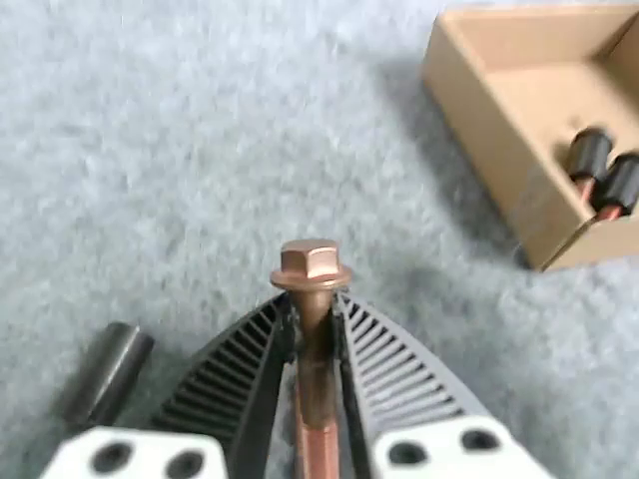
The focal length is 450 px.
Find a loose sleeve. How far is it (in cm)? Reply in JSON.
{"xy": [105, 374], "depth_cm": 14.6}
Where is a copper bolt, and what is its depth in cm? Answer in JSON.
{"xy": [311, 263], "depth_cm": 11.4}
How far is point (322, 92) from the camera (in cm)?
25.9
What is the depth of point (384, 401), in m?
0.086
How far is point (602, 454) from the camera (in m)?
0.163
